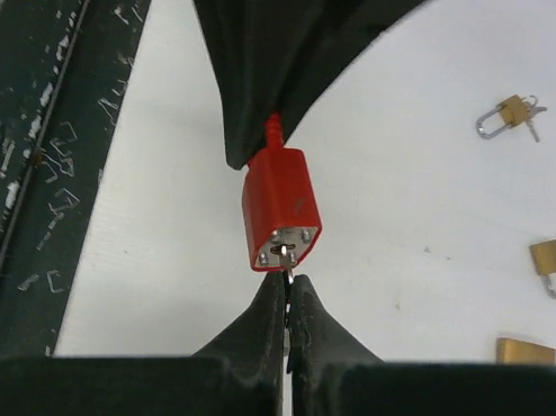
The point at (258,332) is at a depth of 3.6 inches.
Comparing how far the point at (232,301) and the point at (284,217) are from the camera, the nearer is the point at (284,217).
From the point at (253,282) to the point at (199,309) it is 1.7 inches.
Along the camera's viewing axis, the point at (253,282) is 12.2 inches out.
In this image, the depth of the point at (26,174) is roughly 11.2 inches.
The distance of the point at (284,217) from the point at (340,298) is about 8.3 inches.
